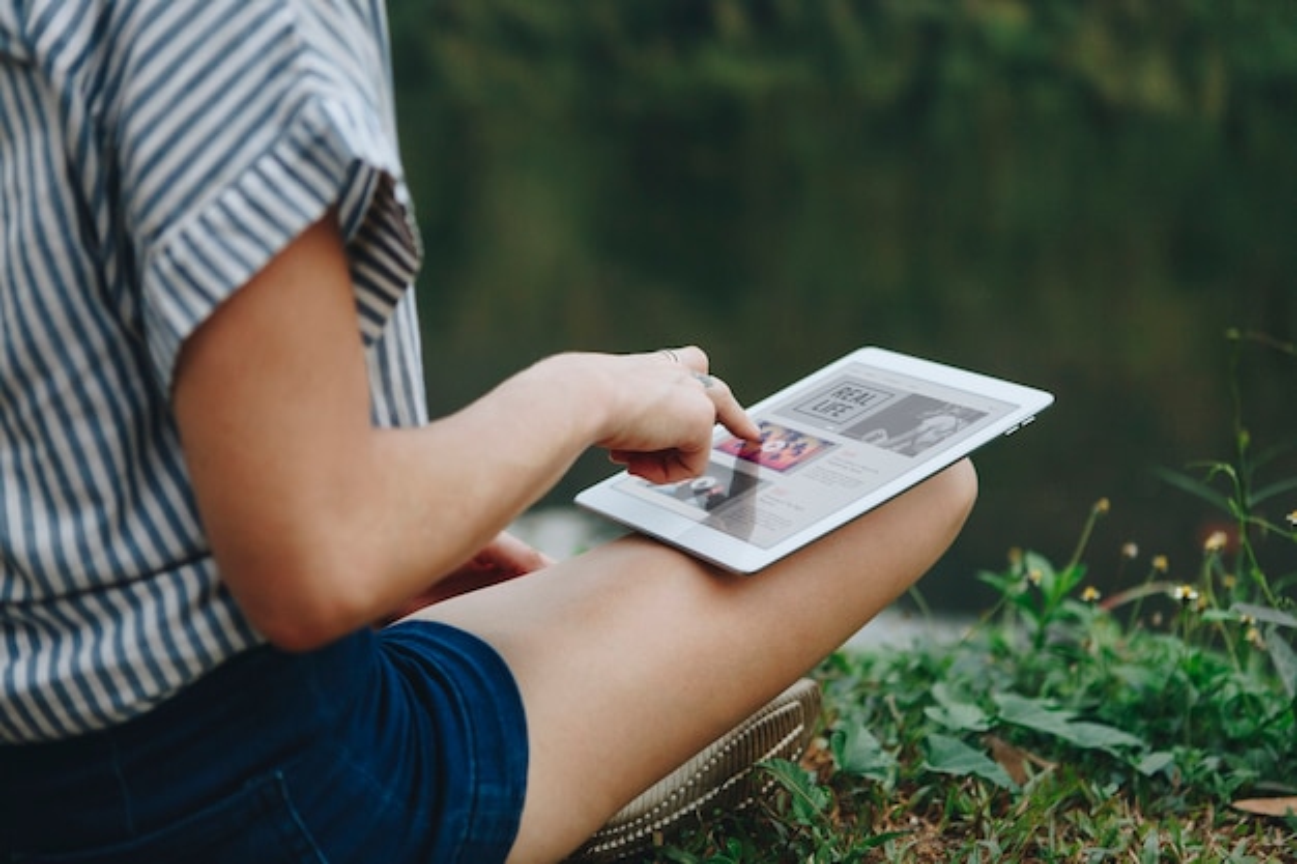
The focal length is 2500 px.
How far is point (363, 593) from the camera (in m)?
1.146
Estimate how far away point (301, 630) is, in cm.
114.3
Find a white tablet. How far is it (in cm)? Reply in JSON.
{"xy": [821, 456], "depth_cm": 148.6}
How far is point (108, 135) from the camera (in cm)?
112.1
